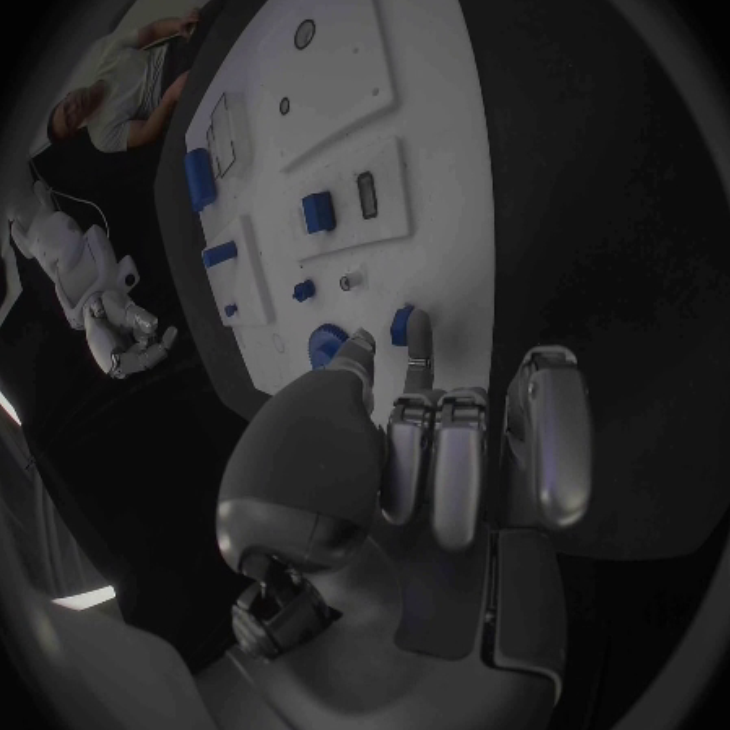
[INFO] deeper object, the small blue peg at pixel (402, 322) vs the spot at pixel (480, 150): the small blue peg at pixel (402, 322)
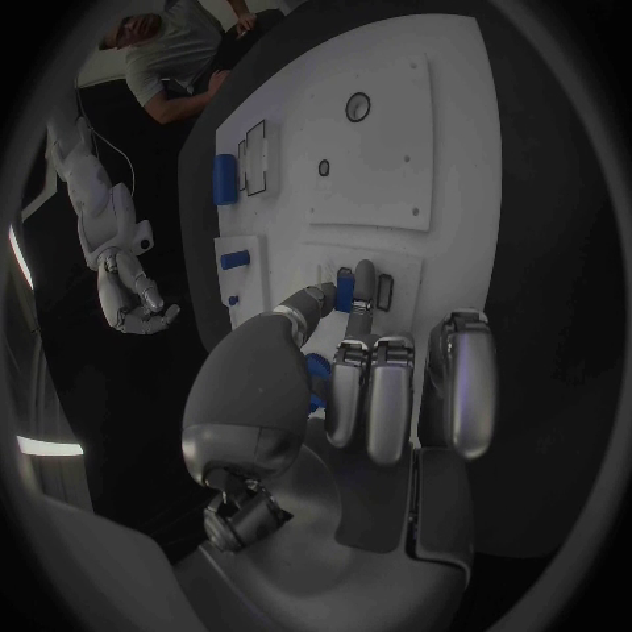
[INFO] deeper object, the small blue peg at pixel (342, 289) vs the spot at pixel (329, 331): the spot at pixel (329, 331)
